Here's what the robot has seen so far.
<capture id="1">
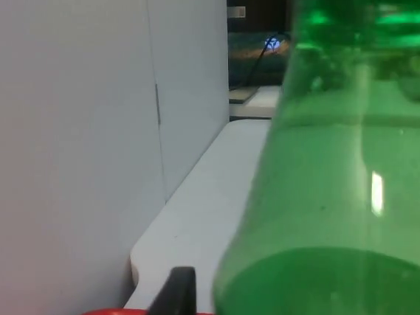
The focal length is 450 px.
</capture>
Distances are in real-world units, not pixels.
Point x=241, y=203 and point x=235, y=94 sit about 65.7 cm from each other.
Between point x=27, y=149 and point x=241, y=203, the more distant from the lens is point x=241, y=203.
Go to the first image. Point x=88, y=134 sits 34.2 cm from the camera.
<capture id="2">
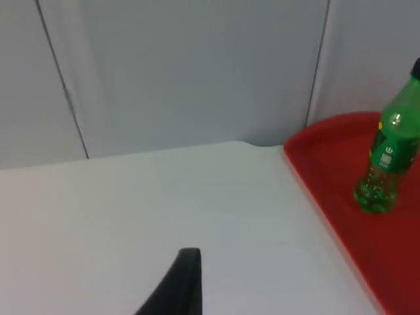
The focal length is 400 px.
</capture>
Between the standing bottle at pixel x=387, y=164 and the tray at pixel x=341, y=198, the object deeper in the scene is the tray.
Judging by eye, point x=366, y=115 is 73.0 cm from the camera.
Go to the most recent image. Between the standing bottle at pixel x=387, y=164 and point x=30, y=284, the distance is 48.2 cm.
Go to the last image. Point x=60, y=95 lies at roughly 59.4 cm from the camera.
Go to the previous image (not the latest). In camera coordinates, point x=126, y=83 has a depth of 40.2 cm.
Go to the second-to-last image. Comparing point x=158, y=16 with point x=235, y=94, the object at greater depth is point x=235, y=94.
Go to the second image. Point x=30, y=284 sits 51.7 cm from the camera.
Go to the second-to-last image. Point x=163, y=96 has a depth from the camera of 49.8 cm.
